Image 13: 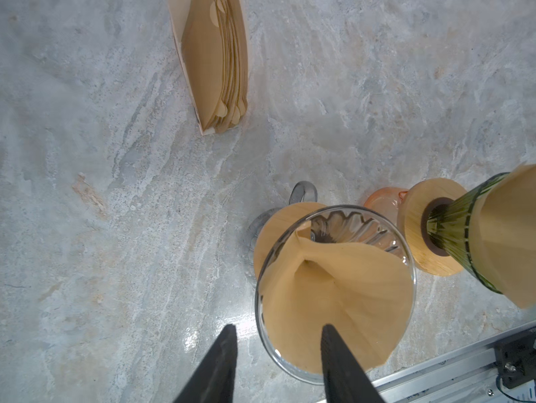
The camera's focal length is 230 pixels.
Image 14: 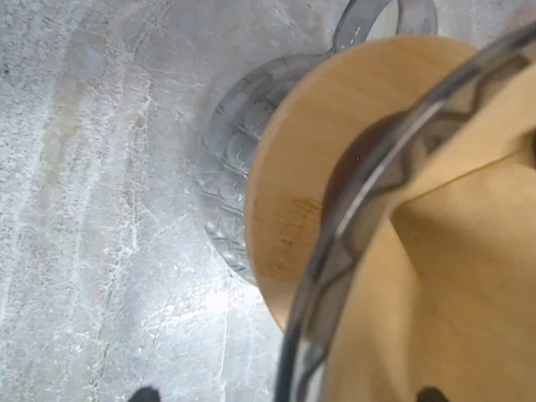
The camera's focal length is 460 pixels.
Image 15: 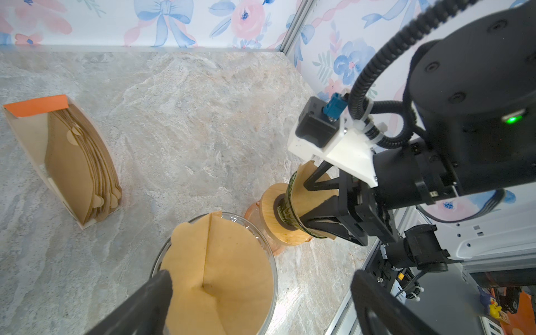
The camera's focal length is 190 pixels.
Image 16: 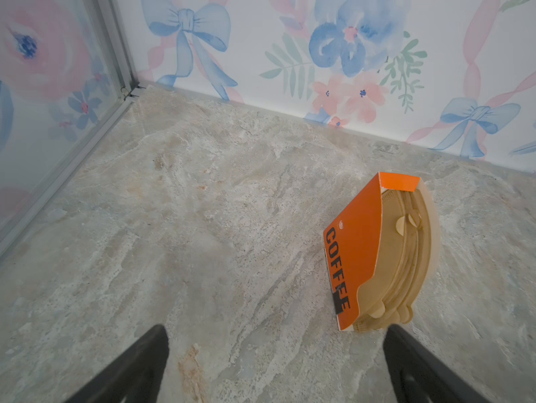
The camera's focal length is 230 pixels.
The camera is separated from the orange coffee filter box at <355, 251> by 0.224 metres.
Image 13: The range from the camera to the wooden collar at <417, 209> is 0.231 metres.
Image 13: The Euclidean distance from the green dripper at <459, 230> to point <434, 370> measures 0.294 metres.
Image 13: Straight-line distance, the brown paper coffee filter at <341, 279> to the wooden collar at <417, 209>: 0.124 metres.
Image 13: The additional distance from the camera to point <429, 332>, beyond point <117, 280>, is 0.058 metres.
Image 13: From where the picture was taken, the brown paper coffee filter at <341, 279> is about 0.180 metres away.
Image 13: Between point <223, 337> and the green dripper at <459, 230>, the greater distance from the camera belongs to the green dripper at <459, 230>.
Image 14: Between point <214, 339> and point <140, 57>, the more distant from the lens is point <214, 339>.
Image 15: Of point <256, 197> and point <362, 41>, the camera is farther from point <362, 41>.
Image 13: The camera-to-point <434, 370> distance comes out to 0.335 metres.
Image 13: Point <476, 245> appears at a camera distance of 0.162 metres.
